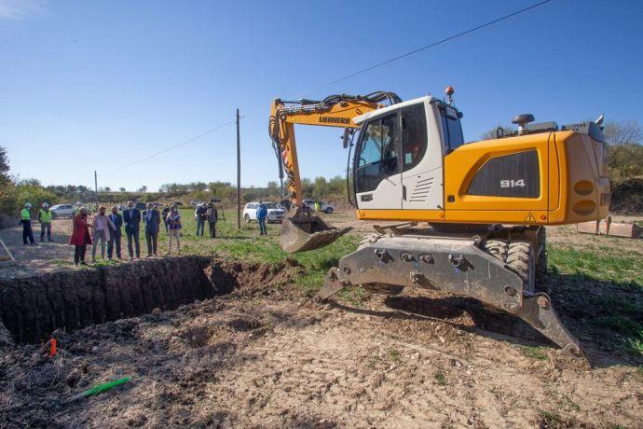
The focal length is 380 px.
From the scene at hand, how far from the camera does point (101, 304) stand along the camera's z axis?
8156mm

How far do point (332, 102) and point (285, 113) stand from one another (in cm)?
113

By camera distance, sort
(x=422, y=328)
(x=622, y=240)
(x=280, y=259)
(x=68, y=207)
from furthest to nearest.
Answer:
(x=68, y=207) → (x=622, y=240) → (x=280, y=259) → (x=422, y=328)

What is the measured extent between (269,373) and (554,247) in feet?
39.2

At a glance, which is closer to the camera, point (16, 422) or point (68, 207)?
point (16, 422)

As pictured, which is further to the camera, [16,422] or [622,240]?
[622,240]

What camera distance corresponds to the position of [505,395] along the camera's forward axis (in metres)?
3.66

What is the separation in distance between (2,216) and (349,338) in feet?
94.2

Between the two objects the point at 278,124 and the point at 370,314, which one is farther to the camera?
the point at 278,124

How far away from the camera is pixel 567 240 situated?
14.8 meters

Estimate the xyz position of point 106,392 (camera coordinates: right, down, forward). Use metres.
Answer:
(-2.07, 1.71, 3.70)

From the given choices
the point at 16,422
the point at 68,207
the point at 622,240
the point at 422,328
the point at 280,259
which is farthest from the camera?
the point at 68,207

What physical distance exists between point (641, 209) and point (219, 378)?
36184mm

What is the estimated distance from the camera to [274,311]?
6297 mm

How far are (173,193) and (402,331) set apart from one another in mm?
70796

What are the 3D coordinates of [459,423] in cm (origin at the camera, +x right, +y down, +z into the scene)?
(117, 177, 325)

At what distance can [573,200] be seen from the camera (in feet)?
14.4

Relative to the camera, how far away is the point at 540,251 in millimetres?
6871

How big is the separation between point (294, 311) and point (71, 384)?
3157 millimetres

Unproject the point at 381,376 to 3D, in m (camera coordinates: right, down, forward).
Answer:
(0.63, 1.71, 4.05)

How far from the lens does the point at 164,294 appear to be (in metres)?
9.38

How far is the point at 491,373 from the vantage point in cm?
410

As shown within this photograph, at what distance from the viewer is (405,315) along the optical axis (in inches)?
235
